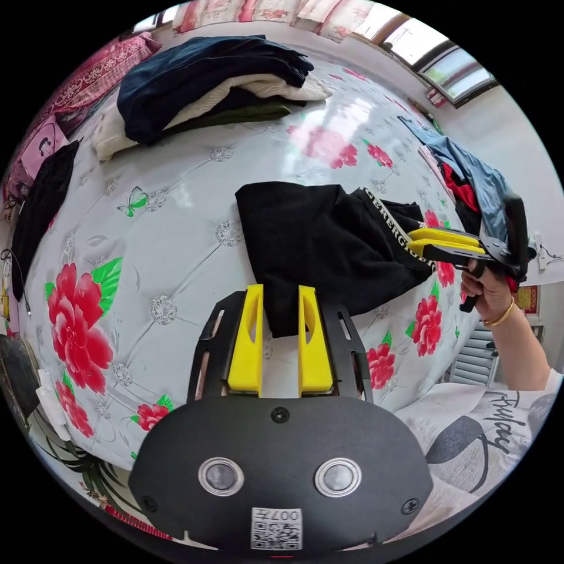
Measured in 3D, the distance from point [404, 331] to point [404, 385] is 114 mm.
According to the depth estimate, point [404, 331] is 247 mm from the camera.
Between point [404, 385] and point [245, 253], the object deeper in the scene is point [404, 385].
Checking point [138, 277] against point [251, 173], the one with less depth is point [138, 277].
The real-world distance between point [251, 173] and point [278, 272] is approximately 155 mm.
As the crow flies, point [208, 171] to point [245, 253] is 141 mm.
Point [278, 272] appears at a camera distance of 196 mm.
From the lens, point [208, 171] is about 189 mm away.
